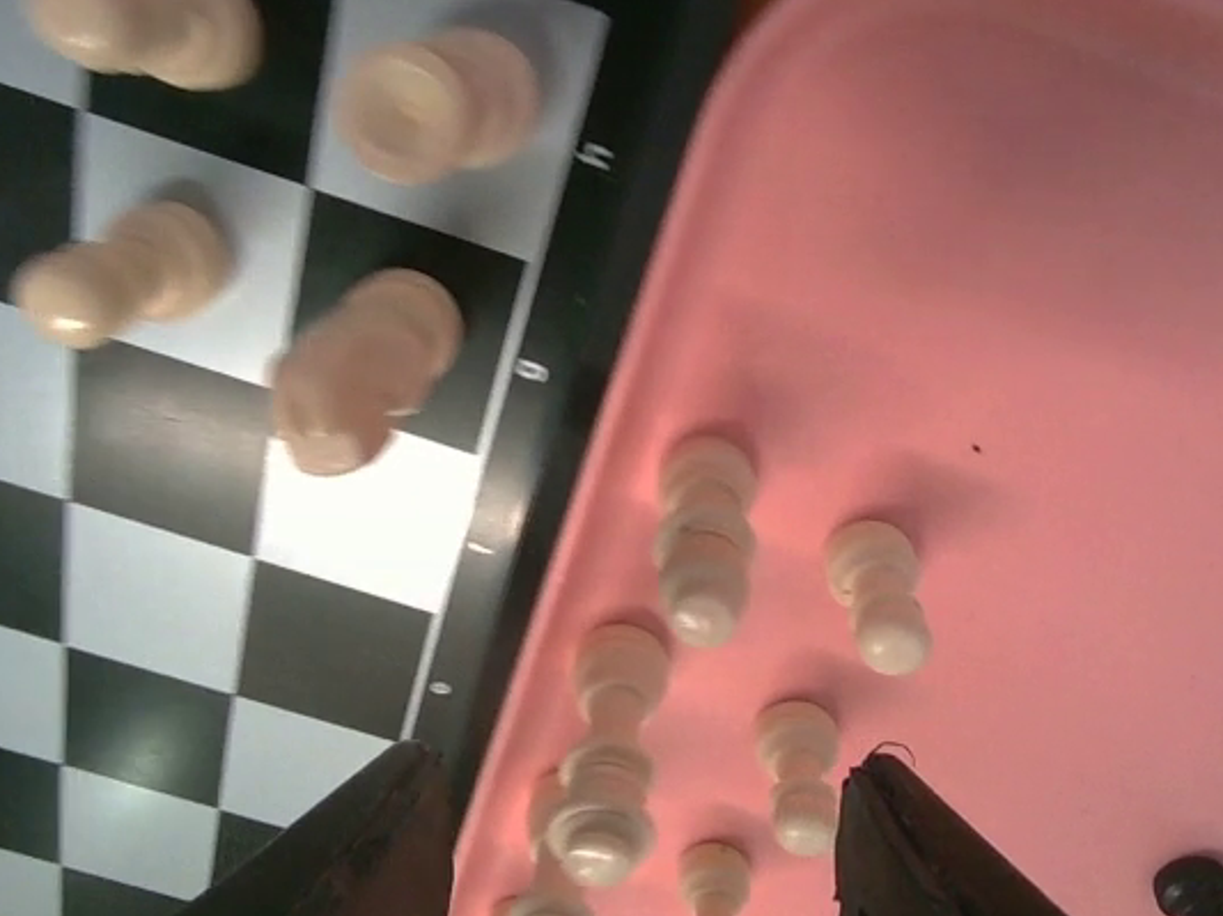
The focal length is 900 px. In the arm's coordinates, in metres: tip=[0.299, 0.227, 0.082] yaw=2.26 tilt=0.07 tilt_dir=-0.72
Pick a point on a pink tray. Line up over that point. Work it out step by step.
Pink tray: at (1054, 276)
Spot straight below the gripper: (667, 642)
Gap right in the picture ≈ 0.055 m
Gap up in the picture ≈ 0.040 m
Picture right, in the arm's axes = (cos(yaw), sin(yaw)) = (cos(2.26), sin(2.26)) = (-0.636, 0.772)
Picture up, in the arm's axes = (-sin(yaw), cos(yaw)) = (-0.772, -0.636)
Move = gap right × picture right + gap up × picture up = 0.055 × (-0.636, 0.772) + 0.040 × (-0.772, -0.636) = (-0.066, 0.017) m
Goal = tip + move = (0.299, 0.227) + (-0.066, 0.017) = (0.233, 0.244) m
Length of the move = √((-0.066)² + 0.017²) = 0.068 m
Lined up before the move (within 0.02 m)? 0.068 ≥ 0.02, so no
